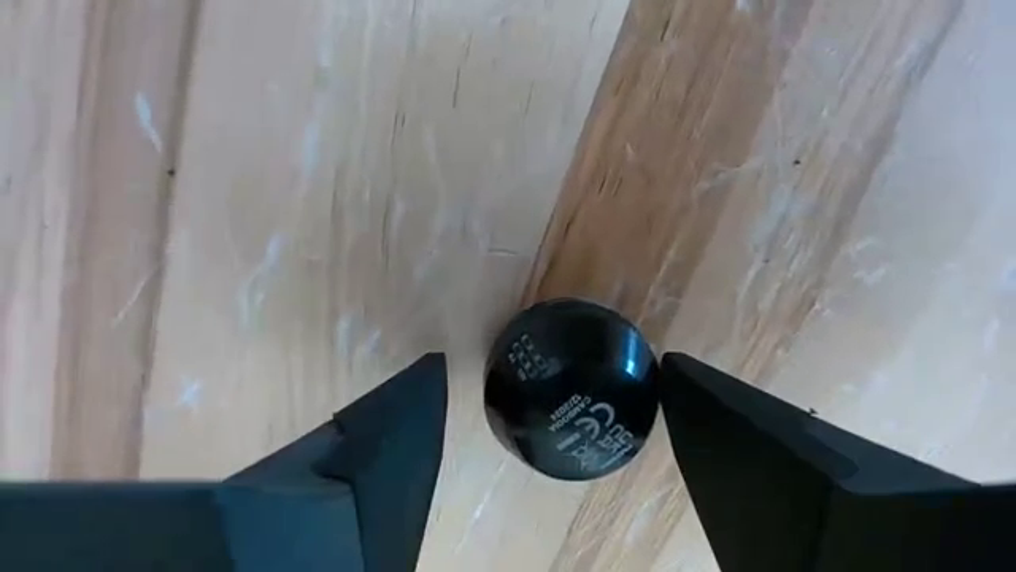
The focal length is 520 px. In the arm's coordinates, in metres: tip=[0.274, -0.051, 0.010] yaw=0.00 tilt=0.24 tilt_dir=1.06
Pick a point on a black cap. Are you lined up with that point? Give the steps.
Black cap: at (570, 390)
Where the gripper would land: (559, 379)
Error right in the picture ≈ -0.002 m
Error up in the picture ≈ 0.002 m
Picture right, in the arm's axes = (cos(yaw), sin(yaw)) = (cos(0.00), sin(0.00)) = (1.000, 0.000)
Picture up, in the arm's axes = (-sin(yaw), cos(yaw)) = (0.000, 1.000)
Move = error right · picture right + error up · picture up = -0.002 · (1.000, 0.000) + 0.002 · (0.000, 1.000) = (-0.002, 0.002) m
Goal = tip + move = (0.274, -0.051) + (-0.002, 0.002) = (0.272, -0.049) m
Distance to move = √((-0.002)² + 0.002²) = 0.003 m
Lined up (within 0.02 m)? 0.003 < 0.02, so yes
